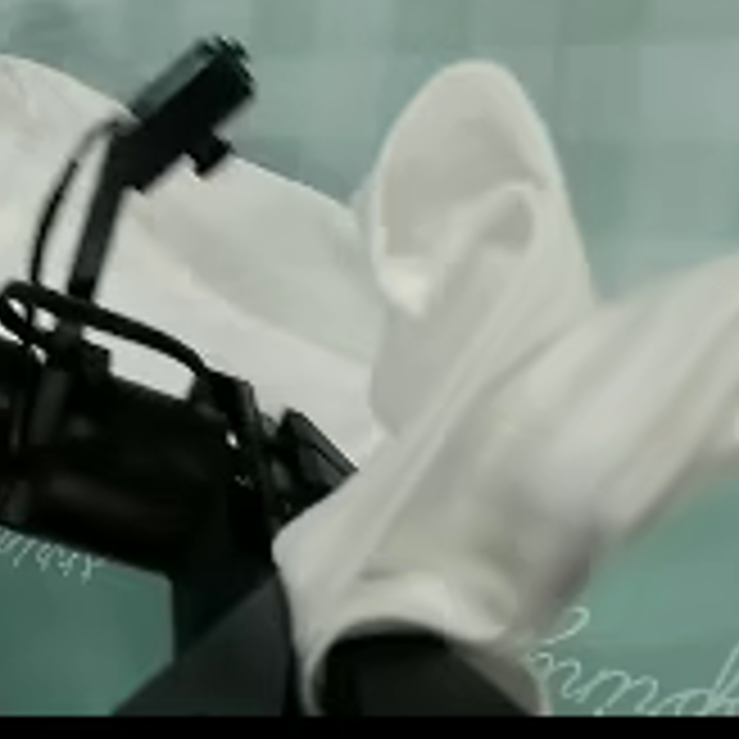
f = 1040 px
Guess how far the point at column 247, row 369 is from the lens.

0.499 m

Depth comparison between the point at column 251, row 364 and the point at column 550, row 668: which is farther?

the point at column 251, row 364

Please tell me the depth of the point at column 83, row 605 as seen from the camera.

0.530 m

